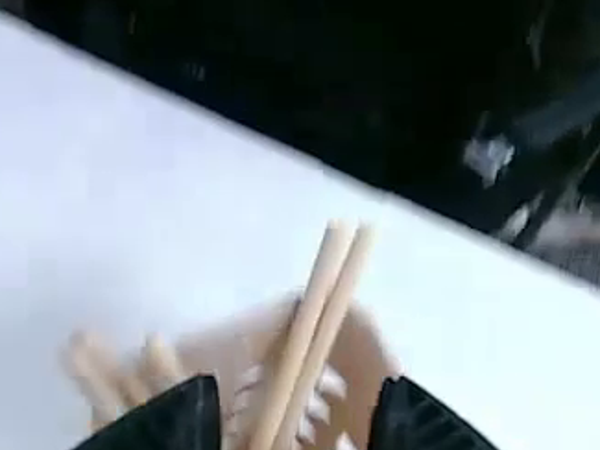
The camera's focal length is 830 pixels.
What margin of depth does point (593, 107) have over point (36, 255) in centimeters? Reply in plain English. Looks like 35.0 centimetres.
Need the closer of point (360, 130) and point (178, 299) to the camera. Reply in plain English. Point (178, 299), I think.
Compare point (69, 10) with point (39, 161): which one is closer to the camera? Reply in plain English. Point (39, 161) is nearer the lens.
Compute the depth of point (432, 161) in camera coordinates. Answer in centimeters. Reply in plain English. Roughly 72.3 centimetres from the viewpoint.
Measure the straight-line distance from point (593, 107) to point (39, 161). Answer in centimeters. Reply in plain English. Roughly 50.0 centimetres.
